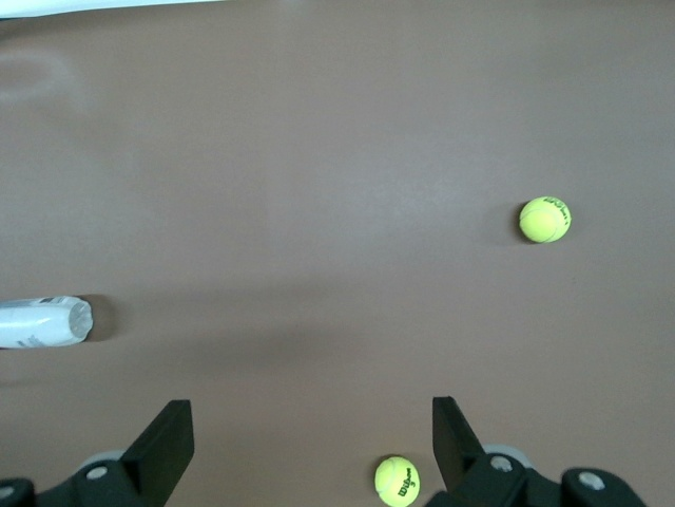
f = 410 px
please estimate depth for the surface at x=95, y=132
I need it in m. A rough figure will do. Answer: The distance between the lens and the surface at x=95, y=132 is 0.62m.
Estimate, in the real 3D scene, the distance from the surface at x=19, y=302 to the surface at x=634, y=70. I need it in m. A rough figure will do. Answer: Going straight from the surface at x=19, y=302 to the surface at x=634, y=70 covers 0.98m.
Depth of the surface at x=180, y=82 from the viewer (m)? A rough figure will do. Answer: The surface at x=180, y=82 appears at a camera distance of 0.61m.
How far is the surface at x=46, y=106 from where the picture was taken (m)? A rough figure will do. Answer: The distance from the camera to the surface at x=46, y=106 comes out to 0.62m.
In this photo, does the surface at x=122, y=78 lie less than 1m from the point the shot was taken from? Answer yes or no. Answer: yes
Any idea how far the surface at x=550, y=63 is from the surface at x=46, y=106 (m)? A rough figure will do. Answer: The estimated distance from the surface at x=46, y=106 to the surface at x=550, y=63 is 0.77m.
